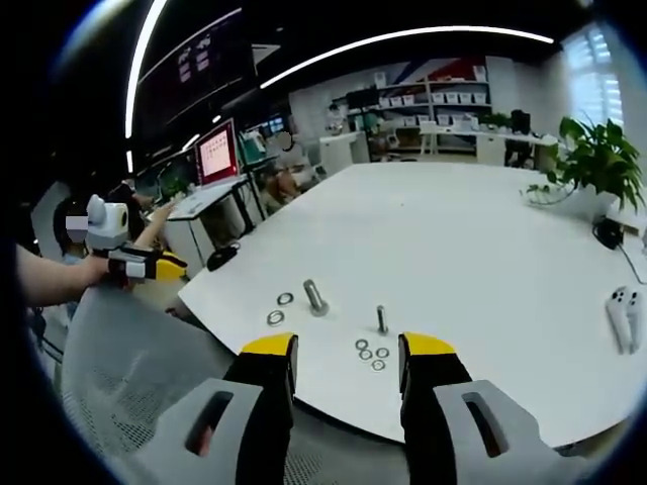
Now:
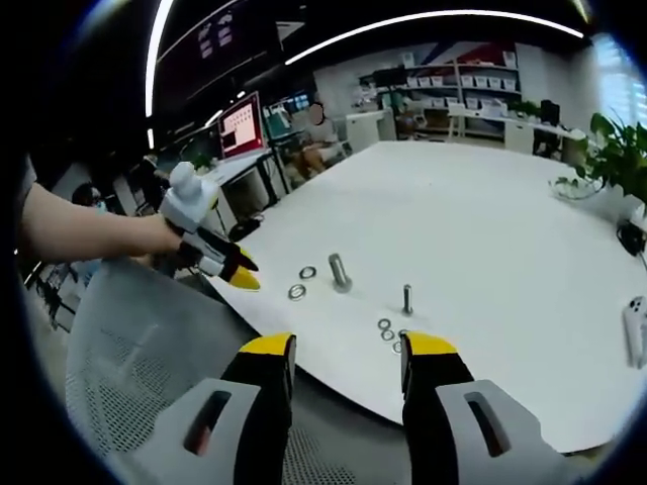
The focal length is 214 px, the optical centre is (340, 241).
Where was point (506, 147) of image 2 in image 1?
[479, 160]
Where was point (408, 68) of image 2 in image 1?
[380, 88]
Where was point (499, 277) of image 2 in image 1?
[474, 289]
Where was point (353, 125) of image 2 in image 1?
[327, 148]
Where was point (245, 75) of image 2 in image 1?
[221, 99]
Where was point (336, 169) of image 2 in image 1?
[310, 193]
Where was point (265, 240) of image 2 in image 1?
[242, 268]
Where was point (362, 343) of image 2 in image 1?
[342, 363]
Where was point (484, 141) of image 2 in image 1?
[456, 157]
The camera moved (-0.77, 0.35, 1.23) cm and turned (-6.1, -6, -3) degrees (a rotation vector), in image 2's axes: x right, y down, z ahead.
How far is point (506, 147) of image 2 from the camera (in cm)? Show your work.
In image 1: (479, 160)
Lens distortion: too large to triangulate
Depth ~ 192.5 cm
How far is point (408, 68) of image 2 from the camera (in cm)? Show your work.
In image 1: (380, 88)
Lens distortion: too large to triangulate
Depth ~ 373.6 cm
